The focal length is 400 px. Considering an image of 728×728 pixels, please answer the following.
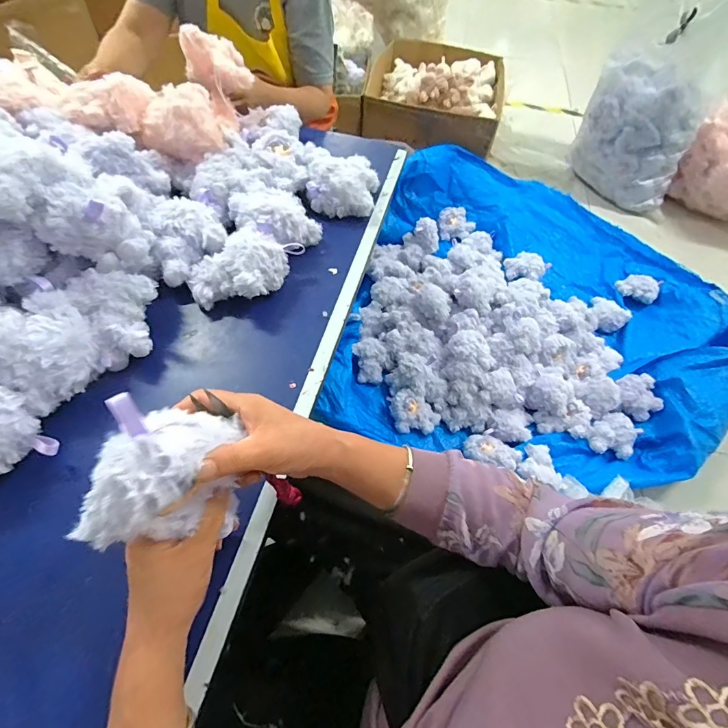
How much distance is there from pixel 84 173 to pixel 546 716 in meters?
0.634

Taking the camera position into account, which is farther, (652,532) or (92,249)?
(92,249)

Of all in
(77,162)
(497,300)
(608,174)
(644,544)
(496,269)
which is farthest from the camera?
(608,174)

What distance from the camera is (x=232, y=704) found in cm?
46.0

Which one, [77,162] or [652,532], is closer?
[652,532]

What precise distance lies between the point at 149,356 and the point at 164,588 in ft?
0.935

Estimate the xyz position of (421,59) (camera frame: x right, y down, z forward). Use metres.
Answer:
(0.229, -1.197, 1.591)

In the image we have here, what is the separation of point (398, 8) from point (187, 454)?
207.2 centimetres

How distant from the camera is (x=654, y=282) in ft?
4.140

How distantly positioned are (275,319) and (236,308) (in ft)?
0.190

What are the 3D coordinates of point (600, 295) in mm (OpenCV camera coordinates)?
(782, -226, 1309)

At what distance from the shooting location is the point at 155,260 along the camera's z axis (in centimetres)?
53.1

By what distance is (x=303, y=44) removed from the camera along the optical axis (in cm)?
88.8

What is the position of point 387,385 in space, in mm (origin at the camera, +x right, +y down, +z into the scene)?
(65, 60, 1086)

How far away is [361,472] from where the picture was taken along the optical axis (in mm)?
355

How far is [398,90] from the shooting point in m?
1.571

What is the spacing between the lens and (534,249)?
1.365 meters

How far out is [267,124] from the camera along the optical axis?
2.259 feet

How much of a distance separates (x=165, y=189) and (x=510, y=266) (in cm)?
103.9

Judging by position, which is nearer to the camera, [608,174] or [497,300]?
[497,300]

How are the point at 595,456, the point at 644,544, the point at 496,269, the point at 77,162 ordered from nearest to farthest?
the point at 644,544
the point at 77,162
the point at 595,456
the point at 496,269

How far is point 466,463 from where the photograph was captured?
390 mm

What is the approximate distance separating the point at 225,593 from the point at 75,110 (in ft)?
2.325
